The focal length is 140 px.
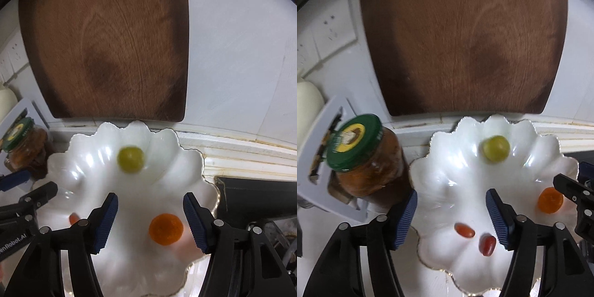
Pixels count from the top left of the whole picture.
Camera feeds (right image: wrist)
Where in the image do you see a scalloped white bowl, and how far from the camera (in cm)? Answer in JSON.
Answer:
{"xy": [565, 164], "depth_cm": 18.3}

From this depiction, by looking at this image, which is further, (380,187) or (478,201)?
(478,201)

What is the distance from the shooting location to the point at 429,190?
201 millimetres

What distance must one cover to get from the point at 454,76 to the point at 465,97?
0.037 metres

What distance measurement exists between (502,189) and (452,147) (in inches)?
4.48

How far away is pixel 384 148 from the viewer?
150mm

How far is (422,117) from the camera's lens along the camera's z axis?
0.267 metres

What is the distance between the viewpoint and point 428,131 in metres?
0.278

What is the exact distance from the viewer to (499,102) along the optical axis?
0.198m

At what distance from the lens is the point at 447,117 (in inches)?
10.57

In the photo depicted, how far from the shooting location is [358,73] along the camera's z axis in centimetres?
17.8

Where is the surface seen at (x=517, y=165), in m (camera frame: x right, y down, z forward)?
(0.137, 0.032, 0.243)

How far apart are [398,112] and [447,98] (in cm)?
8.3

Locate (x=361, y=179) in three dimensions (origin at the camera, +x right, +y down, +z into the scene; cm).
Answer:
(-9.2, 3.3, 13.2)

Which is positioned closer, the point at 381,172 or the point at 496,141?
the point at 381,172

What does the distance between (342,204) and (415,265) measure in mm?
145

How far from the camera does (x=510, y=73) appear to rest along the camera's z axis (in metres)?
0.158

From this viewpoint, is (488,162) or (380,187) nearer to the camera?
(380,187)
